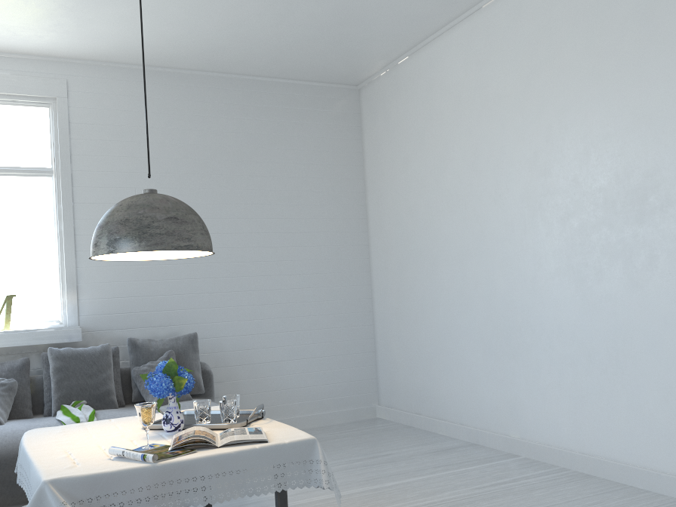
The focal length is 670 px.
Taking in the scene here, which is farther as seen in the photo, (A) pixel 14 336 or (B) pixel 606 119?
(A) pixel 14 336

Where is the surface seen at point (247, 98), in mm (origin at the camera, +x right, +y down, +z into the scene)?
(-932, -1600, 6982)

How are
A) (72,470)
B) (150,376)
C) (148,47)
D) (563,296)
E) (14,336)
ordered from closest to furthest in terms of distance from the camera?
(72,470) → (150,376) → (563,296) → (14,336) → (148,47)

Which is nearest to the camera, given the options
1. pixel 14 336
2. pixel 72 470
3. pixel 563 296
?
pixel 72 470

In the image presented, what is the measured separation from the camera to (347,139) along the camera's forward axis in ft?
24.4

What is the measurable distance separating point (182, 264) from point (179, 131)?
4.30 feet

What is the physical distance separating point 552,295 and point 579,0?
2061 mm

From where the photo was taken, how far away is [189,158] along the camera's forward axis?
262 inches

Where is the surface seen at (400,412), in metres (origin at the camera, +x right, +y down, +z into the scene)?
(0.65, 1.64, 6.84)

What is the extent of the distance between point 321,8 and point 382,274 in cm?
283

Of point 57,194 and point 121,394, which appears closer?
point 121,394

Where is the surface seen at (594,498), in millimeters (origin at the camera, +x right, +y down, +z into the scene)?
(1580, 1510, 4071)

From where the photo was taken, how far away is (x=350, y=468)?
202 inches

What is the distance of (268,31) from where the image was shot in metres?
5.89

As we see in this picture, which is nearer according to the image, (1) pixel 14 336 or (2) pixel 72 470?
(2) pixel 72 470

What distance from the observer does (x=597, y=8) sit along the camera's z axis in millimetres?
4513

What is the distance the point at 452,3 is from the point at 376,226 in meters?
2.52

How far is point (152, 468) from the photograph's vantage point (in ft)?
8.48

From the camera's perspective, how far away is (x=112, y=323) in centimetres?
619

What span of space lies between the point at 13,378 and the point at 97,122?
96.4 inches

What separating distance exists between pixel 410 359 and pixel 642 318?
9.33ft

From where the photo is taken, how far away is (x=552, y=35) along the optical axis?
4.88 metres

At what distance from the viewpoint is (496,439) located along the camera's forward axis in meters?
5.49
